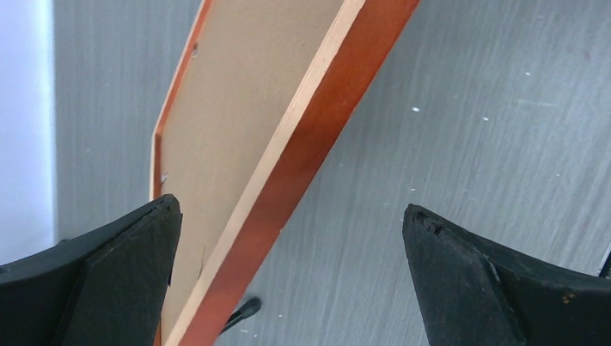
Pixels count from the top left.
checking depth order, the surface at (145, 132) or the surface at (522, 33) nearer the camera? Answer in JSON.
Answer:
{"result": "surface at (522, 33)"}
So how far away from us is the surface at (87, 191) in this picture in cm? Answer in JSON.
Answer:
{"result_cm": 56.4}
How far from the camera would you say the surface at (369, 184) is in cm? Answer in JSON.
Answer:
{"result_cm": 39.4}
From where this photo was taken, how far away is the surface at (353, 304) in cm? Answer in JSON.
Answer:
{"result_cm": 43.7}
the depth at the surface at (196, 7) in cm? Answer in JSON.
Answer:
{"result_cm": 41.9}
